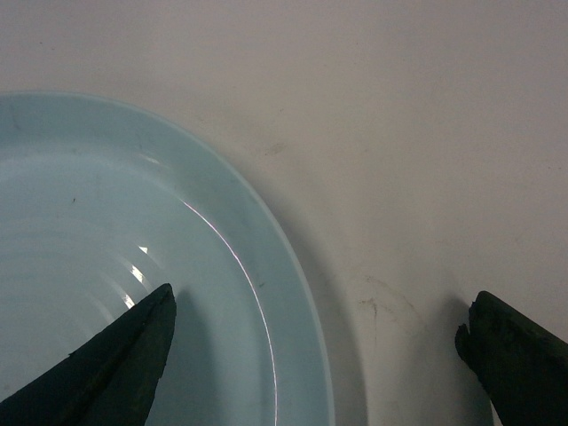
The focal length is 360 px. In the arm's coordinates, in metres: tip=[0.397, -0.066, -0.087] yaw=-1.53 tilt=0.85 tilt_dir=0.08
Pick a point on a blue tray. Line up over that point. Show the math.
Blue tray: at (116, 267)
Spot straight below the gripper: (320, 301)
Gap right in the picture ≈ -0.061 m
Gap up in the picture ≈ 0.009 m
Picture right, in the arm's axes = (cos(yaw), sin(yaw)) = (cos(-1.53), sin(-1.53)) = (0.041, -0.999)
Picture up, in the arm's axes = (-sin(yaw), cos(yaw)) = (0.999, 0.041)
Move = gap right · picture right + gap up · picture up = -0.061 · (0.041, -0.999) + 0.009 · (0.999, 0.041) = (0.006, 0.061) m
New position = tip + move = (0.397, -0.066) + (0.006, 0.061) = (0.403, -0.005) m
Length of the move = √(0.006² + 0.061²) = 0.061 m
Already lined up (within 0.02 m)? 0.061 ≥ 0.02, so no
